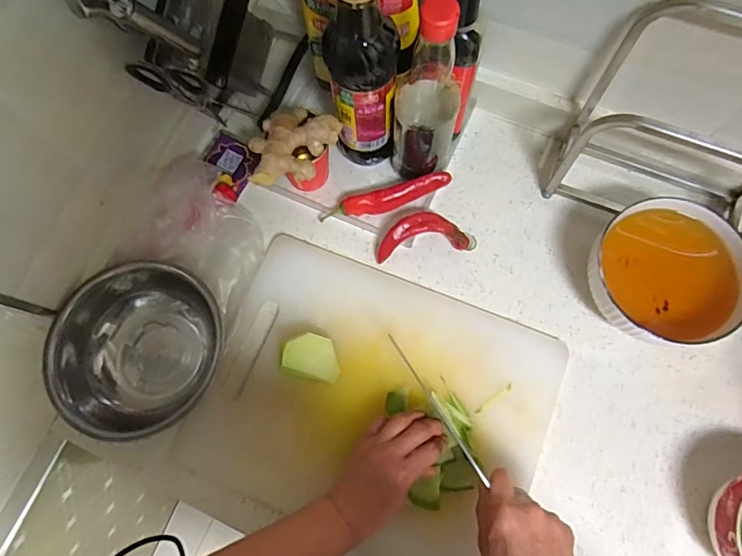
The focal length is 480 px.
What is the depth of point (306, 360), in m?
0.50
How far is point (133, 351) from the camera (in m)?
0.49
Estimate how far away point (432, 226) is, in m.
0.56
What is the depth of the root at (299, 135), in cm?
52.1
